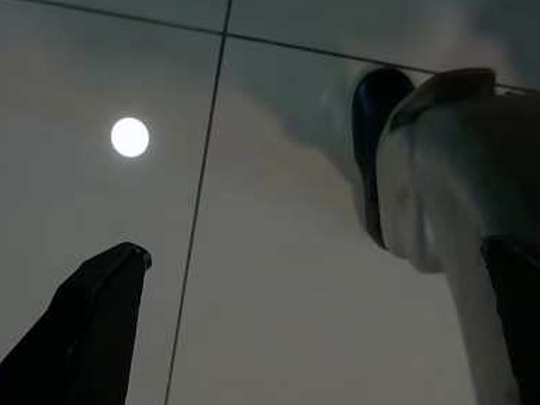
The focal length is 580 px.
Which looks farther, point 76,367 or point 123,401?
point 123,401

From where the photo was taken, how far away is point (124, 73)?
58.4 centimetres

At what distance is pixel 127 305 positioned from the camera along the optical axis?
9.9cm

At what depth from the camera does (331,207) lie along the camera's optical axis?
61.2 cm

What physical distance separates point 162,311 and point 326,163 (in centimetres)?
25.3

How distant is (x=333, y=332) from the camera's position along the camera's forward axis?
653 mm

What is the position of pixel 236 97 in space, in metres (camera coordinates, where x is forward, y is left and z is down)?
(0.585, 0.034, -0.108)

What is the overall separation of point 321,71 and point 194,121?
140 mm

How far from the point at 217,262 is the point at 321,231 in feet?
0.393

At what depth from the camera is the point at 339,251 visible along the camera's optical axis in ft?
2.050

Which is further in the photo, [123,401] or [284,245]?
[284,245]

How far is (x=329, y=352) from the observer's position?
66.2cm

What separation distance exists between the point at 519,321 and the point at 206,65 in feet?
1.696

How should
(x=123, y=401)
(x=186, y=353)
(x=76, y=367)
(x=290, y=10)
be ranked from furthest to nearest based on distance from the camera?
(x=186, y=353), (x=290, y=10), (x=123, y=401), (x=76, y=367)

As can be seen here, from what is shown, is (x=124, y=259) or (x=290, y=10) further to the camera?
(x=290, y=10)

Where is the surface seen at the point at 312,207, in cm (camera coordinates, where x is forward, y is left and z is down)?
(61.3, -4.6, 0.5)

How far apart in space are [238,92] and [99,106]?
14.7 cm

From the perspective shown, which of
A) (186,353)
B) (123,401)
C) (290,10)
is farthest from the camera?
(186,353)

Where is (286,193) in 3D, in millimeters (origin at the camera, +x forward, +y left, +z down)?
(610, -17, -10)

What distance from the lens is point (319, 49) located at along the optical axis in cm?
56.8

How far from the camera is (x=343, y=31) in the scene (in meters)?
0.562

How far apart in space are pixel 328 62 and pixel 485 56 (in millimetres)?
153

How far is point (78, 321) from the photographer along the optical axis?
0.257ft
